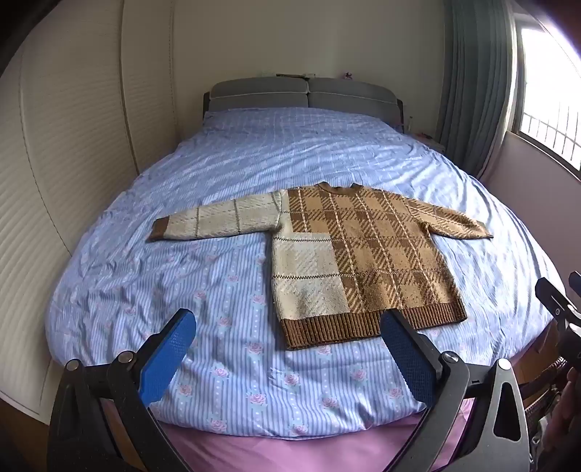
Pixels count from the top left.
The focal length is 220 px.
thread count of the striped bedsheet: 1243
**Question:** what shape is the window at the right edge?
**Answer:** the part you can see looks roughly rectangular.

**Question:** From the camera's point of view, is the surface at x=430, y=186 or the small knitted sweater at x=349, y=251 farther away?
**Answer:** the surface at x=430, y=186

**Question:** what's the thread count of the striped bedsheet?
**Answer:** 1243

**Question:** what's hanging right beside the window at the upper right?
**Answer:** it's a long grey curtain.

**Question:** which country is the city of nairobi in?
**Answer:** kenya

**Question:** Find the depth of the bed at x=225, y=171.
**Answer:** 73.4 cm

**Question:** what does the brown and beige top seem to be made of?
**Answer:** it looks like knitted yarn, maybe wool.

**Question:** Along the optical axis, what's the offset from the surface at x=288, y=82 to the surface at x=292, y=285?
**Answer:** -125.1 cm

